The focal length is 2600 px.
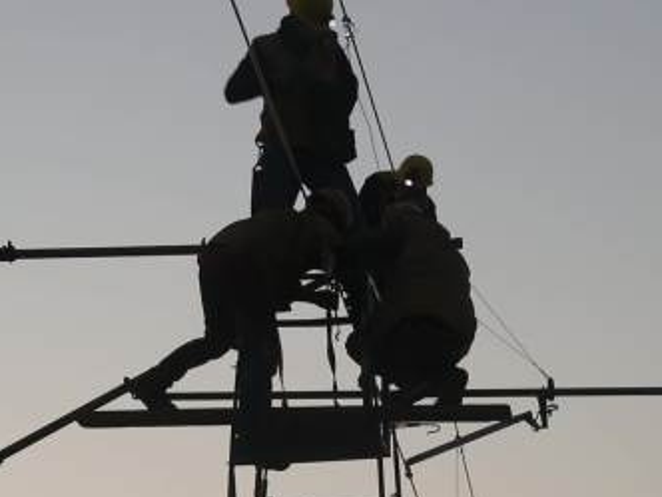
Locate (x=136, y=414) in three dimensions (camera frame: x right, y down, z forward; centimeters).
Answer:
(-120, 103, 1608)

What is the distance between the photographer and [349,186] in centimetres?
1624

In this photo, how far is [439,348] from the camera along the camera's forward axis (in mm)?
15881

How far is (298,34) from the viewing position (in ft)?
53.2

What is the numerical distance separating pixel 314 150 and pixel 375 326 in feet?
3.76

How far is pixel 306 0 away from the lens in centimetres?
1640

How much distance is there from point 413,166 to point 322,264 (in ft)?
11.9

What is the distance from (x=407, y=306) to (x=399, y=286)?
165 mm

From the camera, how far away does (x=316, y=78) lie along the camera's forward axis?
16.0 m

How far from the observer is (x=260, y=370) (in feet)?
50.7

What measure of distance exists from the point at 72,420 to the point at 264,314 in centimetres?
160

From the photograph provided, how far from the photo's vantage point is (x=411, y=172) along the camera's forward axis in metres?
18.6

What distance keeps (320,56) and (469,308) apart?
1808mm

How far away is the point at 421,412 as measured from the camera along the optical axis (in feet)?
53.0

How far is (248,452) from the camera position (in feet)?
50.7

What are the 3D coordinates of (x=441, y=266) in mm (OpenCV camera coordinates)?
(673, 109, 15900)

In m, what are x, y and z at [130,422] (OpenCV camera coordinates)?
(-1.24, 1.08, 16.13)

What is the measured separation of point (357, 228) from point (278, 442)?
1432mm
